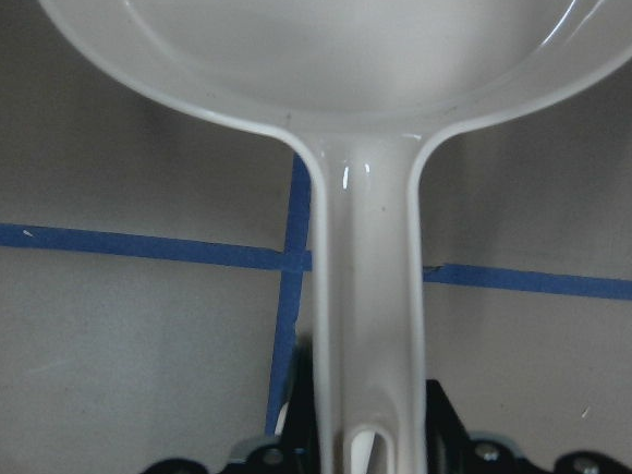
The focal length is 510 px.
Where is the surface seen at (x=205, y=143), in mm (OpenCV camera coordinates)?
(-48, -41, 222)

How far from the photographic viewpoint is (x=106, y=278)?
9.09 inches

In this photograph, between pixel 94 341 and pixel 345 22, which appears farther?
pixel 94 341

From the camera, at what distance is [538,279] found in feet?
0.786

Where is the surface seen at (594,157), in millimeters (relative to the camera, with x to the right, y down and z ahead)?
(129, -37, 230)

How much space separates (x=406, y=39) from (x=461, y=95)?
3.2cm

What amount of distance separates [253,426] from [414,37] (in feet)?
0.630

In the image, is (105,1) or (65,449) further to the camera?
(65,449)

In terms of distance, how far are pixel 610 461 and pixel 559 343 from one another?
15.5 cm

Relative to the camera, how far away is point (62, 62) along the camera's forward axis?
0.702ft

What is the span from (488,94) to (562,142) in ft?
0.162

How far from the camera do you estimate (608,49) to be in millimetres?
185

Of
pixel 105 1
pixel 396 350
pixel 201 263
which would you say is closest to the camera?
pixel 396 350

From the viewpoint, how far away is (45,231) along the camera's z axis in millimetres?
226

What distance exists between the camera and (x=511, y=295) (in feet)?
0.790

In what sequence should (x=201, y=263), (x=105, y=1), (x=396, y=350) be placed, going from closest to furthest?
(x=396, y=350)
(x=105, y=1)
(x=201, y=263)

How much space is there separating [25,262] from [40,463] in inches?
3.90

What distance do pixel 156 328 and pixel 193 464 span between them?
135 millimetres

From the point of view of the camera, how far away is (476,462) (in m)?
0.109

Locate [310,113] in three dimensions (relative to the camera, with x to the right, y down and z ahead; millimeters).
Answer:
(-2, -52, 212)

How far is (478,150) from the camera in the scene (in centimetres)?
22.8

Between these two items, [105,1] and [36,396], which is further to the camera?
[36,396]

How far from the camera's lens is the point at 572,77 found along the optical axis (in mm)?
191
